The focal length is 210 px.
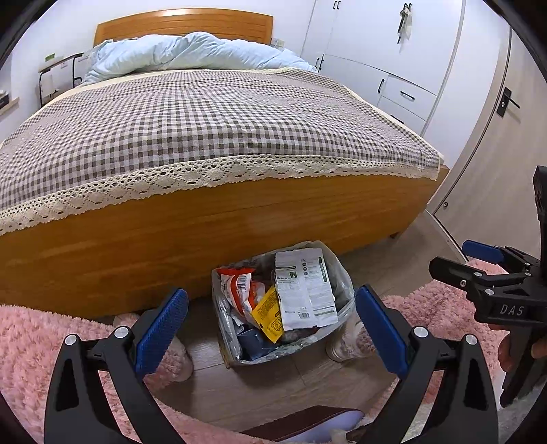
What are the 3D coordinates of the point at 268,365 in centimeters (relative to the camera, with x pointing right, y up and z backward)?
(-0.5, -34.8, -45.8)

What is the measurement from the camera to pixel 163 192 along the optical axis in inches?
9.02

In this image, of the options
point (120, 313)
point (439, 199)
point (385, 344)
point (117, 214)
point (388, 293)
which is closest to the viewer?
point (385, 344)

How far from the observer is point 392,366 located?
0.06m

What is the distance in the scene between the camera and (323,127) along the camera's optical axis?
1.042 feet

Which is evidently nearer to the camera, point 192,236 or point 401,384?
point 401,384

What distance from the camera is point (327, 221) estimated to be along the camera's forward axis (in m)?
0.45

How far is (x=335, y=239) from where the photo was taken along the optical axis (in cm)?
54.1

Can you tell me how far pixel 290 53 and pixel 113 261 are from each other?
4.340 feet

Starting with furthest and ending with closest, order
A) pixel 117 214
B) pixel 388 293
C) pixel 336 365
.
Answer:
pixel 388 293 → pixel 336 365 → pixel 117 214

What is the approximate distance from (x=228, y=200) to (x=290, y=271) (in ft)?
0.73

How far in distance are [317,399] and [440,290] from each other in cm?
40.4

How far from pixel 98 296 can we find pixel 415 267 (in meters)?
1.12

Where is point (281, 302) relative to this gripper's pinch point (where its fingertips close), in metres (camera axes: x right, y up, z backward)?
(0.021, -0.101, -0.245)

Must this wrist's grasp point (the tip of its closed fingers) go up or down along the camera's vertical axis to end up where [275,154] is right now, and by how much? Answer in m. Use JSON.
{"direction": "up", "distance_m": 0.136}

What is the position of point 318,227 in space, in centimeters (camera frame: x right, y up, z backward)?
(10.3, 0.4, -44.7)

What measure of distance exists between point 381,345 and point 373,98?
1.72 m

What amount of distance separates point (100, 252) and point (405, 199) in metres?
0.77

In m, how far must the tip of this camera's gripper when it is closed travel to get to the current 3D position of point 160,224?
0.21

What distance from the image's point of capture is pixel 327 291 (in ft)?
1.36

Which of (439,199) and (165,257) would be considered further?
(439,199)

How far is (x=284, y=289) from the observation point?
1.314 ft

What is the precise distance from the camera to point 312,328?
0.38 meters

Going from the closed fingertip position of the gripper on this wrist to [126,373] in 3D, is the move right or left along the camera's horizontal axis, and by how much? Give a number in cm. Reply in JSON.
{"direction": "left", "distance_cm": 4.6}

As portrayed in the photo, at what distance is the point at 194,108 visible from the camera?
0.27 metres

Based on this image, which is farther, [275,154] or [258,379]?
[258,379]

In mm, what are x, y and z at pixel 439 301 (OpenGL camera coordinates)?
(340, -145, -303)
